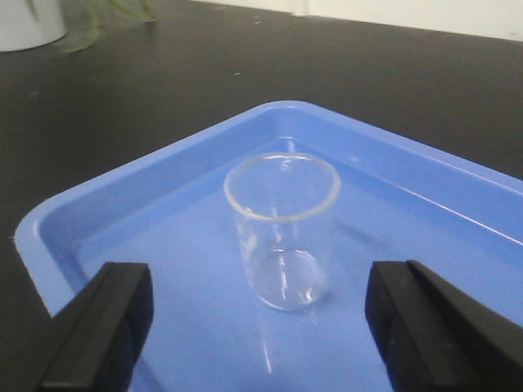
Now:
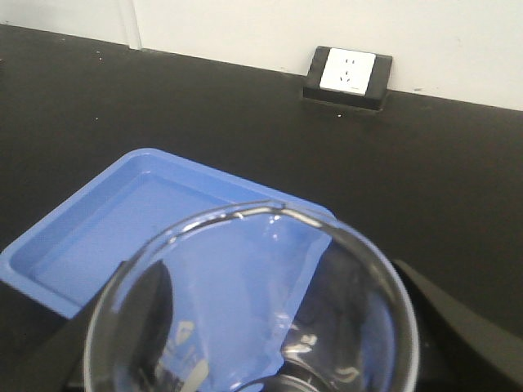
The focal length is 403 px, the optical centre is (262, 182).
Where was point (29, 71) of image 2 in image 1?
[176, 30]
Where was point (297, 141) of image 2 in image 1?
out of view
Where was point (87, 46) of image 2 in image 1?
[245, 13]
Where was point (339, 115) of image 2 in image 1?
out of view
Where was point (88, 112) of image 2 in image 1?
[228, 68]
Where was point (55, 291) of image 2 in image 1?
hidden
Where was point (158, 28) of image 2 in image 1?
out of view
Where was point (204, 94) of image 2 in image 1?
[388, 58]
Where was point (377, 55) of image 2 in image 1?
out of view
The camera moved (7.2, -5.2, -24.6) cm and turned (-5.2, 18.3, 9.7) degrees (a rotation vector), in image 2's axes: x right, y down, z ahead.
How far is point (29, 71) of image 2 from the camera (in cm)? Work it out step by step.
Same point in image 1: (176, 30)
Lens distortion: small
Corrected for the turn = (176, 30) rotated by (5.2, -18.3, -9.7) degrees = (-15, -8)
Shift in y = -8 - 71 = -79 px
Pixels from centre = -8 - 182 = -190 px
Depth = (focal length * move down - pixels from centre * move ahead) / shift = (403 * (-5.2) - (-190) * (-24.6)) / (-79) = (-2095.6 - 4674) / (-79) = -6769.6 / (-79) = 85.7 cm
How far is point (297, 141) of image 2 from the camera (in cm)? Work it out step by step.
Same point in image 1: out of view, so can't triangulate
Depth by eye ~ 66.7 cm
